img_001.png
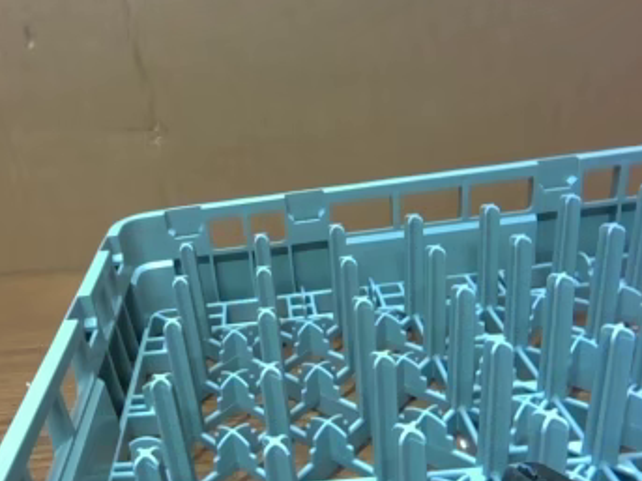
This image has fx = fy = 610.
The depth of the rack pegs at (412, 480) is 24.9 cm.
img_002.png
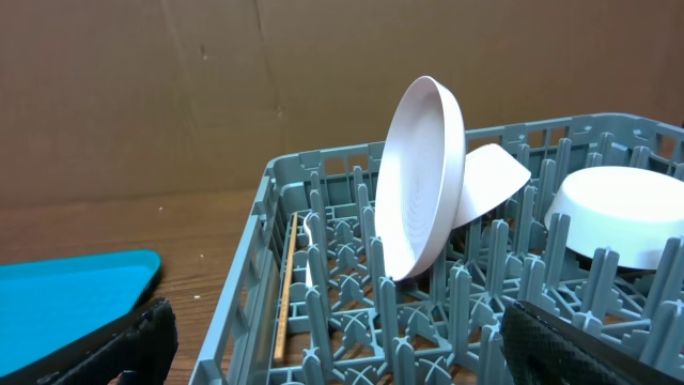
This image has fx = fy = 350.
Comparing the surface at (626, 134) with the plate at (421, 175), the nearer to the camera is the plate at (421, 175).
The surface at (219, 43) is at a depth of 53.6 cm.
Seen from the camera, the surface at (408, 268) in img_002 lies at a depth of 27.5 cm.
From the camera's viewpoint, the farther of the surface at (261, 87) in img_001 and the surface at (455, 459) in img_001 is the surface at (261, 87) in img_001.
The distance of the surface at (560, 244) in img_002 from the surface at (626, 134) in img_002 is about 25.5 cm.
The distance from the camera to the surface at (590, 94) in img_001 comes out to 58.5 cm.
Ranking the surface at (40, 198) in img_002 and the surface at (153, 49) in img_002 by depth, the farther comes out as the surface at (40, 198) in img_002.
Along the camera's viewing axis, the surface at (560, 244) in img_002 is 28.6 cm out.
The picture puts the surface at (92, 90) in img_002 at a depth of 58.6 cm.
